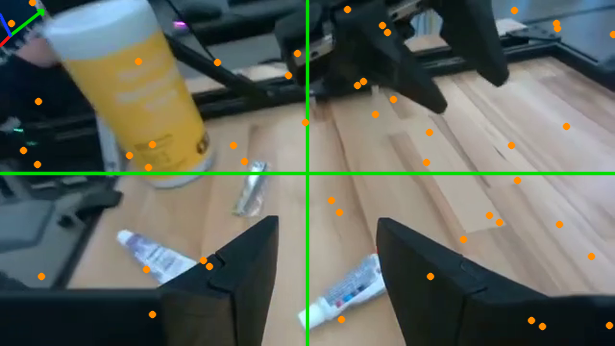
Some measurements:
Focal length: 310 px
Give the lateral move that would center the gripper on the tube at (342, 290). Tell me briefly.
For the tube at (342, 290): 2.1 cm right.
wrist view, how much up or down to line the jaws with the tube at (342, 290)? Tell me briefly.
Estimate: 13.0 cm down.
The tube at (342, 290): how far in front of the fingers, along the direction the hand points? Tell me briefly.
The tube at (342, 290) is 11.7 cm ahead.
